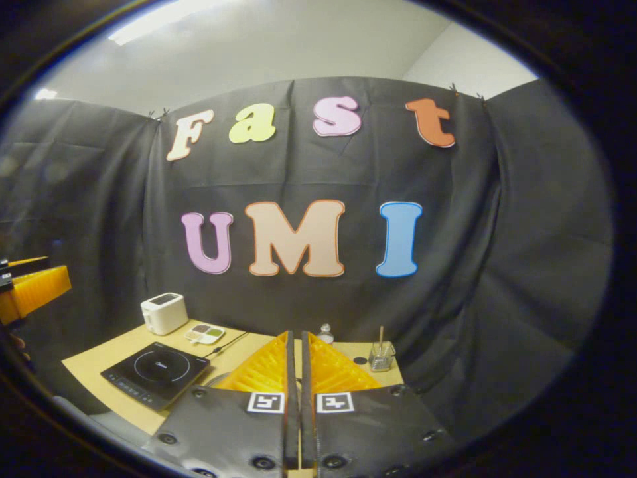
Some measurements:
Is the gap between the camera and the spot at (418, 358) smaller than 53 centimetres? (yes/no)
no
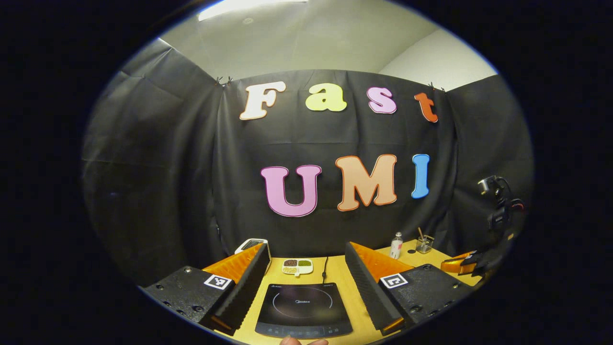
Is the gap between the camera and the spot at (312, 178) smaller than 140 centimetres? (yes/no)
yes
